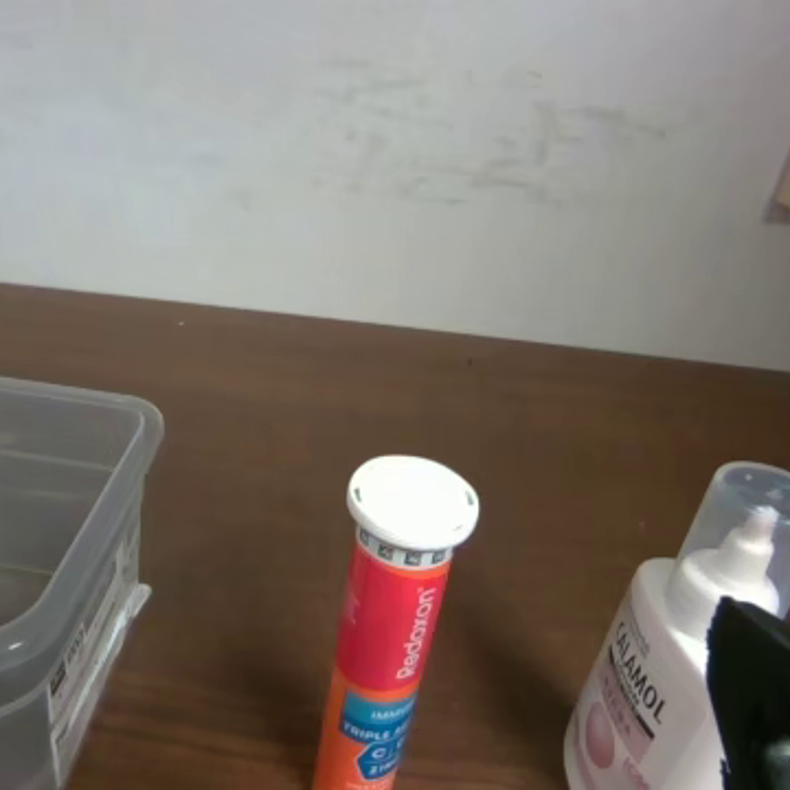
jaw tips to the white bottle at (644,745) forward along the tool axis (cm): 8.2
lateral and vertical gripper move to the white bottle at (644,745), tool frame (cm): 10.3 right and 11.9 down
